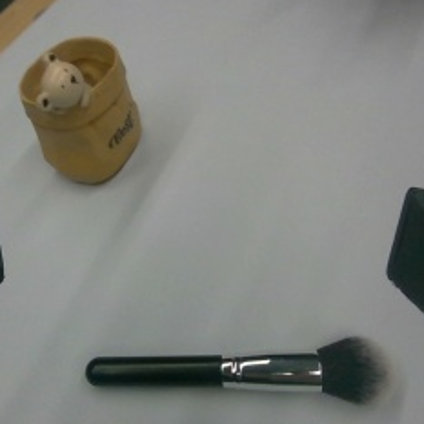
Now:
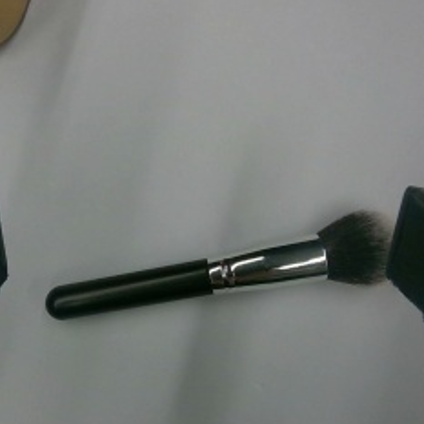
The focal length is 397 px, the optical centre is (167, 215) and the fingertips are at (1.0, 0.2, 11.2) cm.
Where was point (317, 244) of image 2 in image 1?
[315, 359]
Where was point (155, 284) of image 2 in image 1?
[176, 368]
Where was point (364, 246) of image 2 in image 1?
[354, 363]
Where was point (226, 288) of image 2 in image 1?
[234, 382]
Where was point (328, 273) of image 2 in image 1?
[323, 385]
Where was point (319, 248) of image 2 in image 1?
[316, 362]
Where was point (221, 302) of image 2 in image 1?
[231, 397]
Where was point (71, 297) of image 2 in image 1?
[107, 366]
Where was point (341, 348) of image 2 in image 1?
out of view
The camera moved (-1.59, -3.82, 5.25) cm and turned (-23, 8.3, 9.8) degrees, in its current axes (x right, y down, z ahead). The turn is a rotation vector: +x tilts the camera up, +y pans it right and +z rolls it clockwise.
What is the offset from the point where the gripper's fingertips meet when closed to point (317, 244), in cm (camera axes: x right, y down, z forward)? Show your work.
In image 1: (315, 359)
Lens distortion: small
With the camera's turn undone = (315, 359) rotated by (23, -8.3, -9.8) degrees = (254, 172)
Disparity in y = 172 - 244 = -72 px
Pixels from centre = 172 - 215 = -43 px
Depth = (focal length * move down - pixels from centre * move ahead) / disparity = (397 * (-3.82) - (-43) * 5.25) / (-72) = (-1516.54 - (-225.75)) / (-72) = -1290.79 / (-72) = 17.9 cm
Right of the camera = (x - centre x) * depth / focal length = (317 - 167) * 17.9 / 397 = 6.8 cm
Down from the camera = (y - centre y) * depth / focal length = (244 - 215) * 17.9 / 397 = 1.3 cm
Offset = (right, down, depth) - fingertips = (6.8, 1.3, 17.9) - (1.0, 0.2, 11.2) = (5.8, 1.1, 6.7) cm
Would closing now pinch that exact spot? no
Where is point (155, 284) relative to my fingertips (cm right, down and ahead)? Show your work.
In image 1: (176, 368)
Lens distortion: small
With the camera's turn undone = (176, 368) rotated by (23, -8.3, -9.8) degrees = (130, 204)
Disparity in y = 204 - 284 = -80 px
Pixels from centre = 204 - 215 = -11 px
Depth = (focal length * move down - pixels from centre * move ahead) / disparity = (397 * (-3.82) - (-11) * 5.25) / (-80) = (-1516.54 - (-57.75)) / (-80) = -1458.79 / (-80) = 18.2 cm
Right of the camera = (x - centre x) * depth / focal length = (155 - 167) * 18.2 / 397 = -0.6 cm
Down from the camera = (y - centre y) * depth / focal length = (284 - 215) * 18.2 / 397 = 3.2 cm
Offset = (right, down, depth) - fingertips = (-0.6, 3.2, 18.2) - (1.0, 0.2, 11.2) = (-1.6, 3.0, 7.0) cm
Would closing now pinch that exact spot? no
